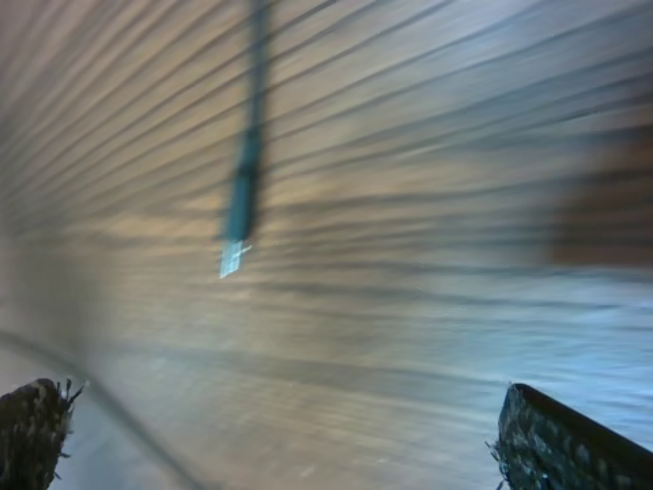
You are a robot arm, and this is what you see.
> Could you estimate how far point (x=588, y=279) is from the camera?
0.117 m
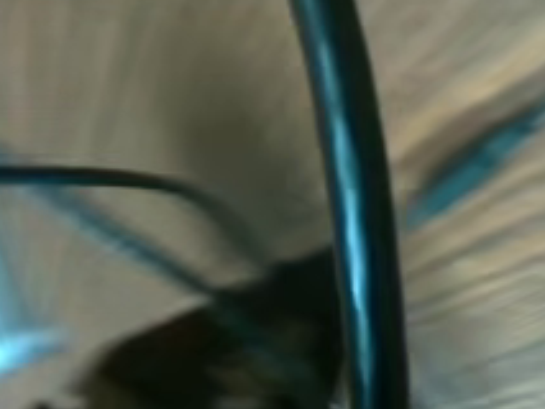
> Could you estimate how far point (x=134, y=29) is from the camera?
0.276 m
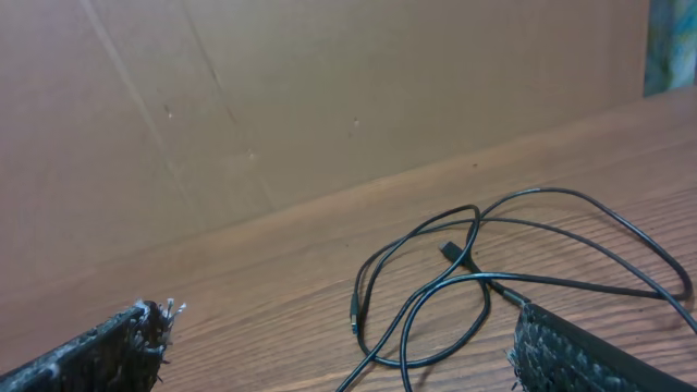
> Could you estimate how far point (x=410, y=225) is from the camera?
0.467 m
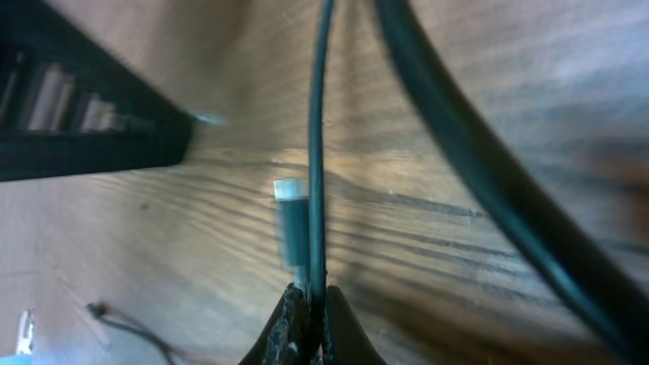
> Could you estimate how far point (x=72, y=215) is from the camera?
0.410 m
